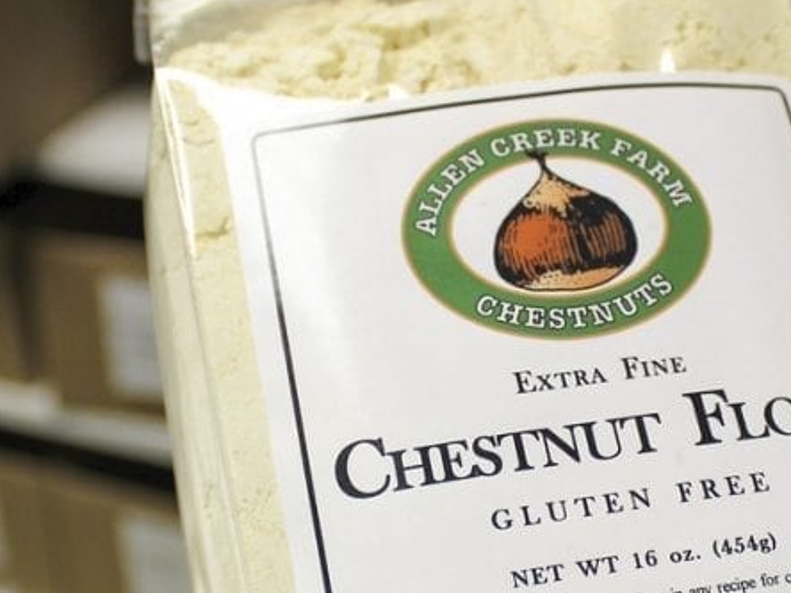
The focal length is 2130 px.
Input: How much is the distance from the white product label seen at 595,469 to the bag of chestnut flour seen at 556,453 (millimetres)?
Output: Approximately 7 mm
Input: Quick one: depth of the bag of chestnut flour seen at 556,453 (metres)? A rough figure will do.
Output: Approximately 0.36 m
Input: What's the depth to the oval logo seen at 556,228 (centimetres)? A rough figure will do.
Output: Approximately 38 cm
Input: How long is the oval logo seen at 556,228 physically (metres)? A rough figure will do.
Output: Approximately 0.05 m
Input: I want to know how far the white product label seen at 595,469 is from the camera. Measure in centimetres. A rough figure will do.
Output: Approximately 36 cm
